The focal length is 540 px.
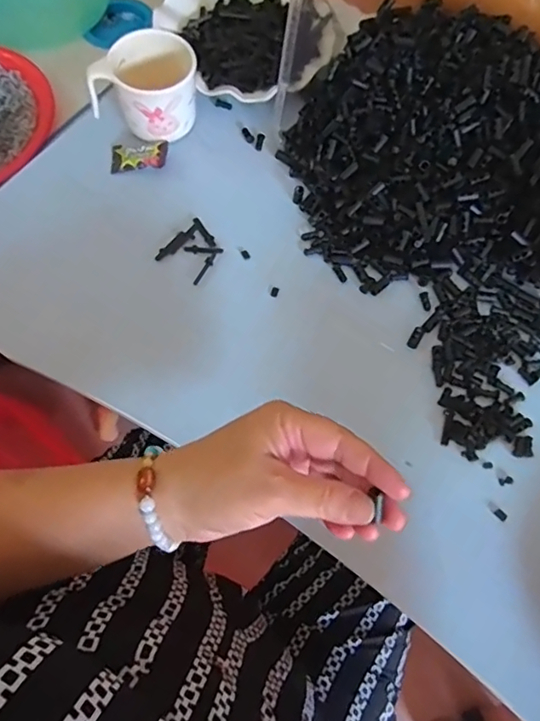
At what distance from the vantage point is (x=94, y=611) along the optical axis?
0.326m

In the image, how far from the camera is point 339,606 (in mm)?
554

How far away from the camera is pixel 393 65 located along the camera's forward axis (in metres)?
0.474

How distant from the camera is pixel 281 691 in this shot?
1.284 feet

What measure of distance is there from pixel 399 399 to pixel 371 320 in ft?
0.235

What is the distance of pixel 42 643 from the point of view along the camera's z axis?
242mm

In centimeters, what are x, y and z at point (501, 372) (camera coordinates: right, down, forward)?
(19.1, 0.9, 44.6)

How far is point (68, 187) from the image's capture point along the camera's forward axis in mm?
489

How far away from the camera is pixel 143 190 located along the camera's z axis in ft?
1.629

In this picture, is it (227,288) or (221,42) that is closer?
(227,288)

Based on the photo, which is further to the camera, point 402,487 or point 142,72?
point 142,72

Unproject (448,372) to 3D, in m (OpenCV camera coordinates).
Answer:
(0.148, 0.010, 0.445)

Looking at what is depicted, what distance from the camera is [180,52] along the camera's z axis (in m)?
0.501

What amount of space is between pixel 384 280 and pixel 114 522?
0.300 m

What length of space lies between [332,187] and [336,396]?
0.197 m

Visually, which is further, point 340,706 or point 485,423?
point 340,706

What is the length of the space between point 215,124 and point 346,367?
0.281 metres

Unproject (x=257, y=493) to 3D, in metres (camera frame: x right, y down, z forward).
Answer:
(-0.006, 0.069, 0.281)

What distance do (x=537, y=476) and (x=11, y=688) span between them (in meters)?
0.373

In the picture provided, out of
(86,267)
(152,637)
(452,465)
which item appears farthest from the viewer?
(86,267)

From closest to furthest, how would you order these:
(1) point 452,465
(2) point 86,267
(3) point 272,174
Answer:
1. (1) point 452,465
2. (2) point 86,267
3. (3) point 272,174

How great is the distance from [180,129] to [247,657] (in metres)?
0.451

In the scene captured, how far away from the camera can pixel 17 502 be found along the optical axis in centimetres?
30.1
